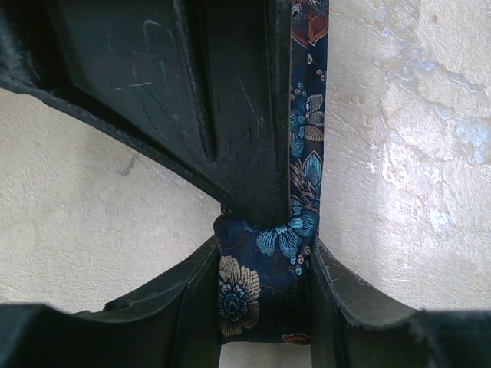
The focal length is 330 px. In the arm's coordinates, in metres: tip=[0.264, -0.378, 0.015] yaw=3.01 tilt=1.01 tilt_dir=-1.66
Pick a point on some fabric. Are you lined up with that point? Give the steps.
Fabric: at (262, 308)
Where the gripper would land, going straight down: (267, 240)
Offset right in the image ≈ 0.001 m
Offset up in the image ≈ -0.025 m
Image right, in the arm's axes = (cos(yaw), sin(yaw)) = (cos(3.01), sin(3.01)) = (-0.991, 0.131)
Image up, in the arm's axes = (-sin(yaw), cos(yaw)) = (-0.131, -0.991)
Move = offset right × image right + offset up × image up = 0.001 × (-0.991, 0.131) + (-0.025) × (-0.131, -0.991) = (0.002, 0.025) m
Goal = tip + move = (0.264, -0.378) + (0.002, 0.025) = (0.266, -0.353) m
Length of the move = √(0.002² + 0.025²) = 0.025 m
Lined up (within 0.02 m)? 0.025 ≥ 0.02, so no
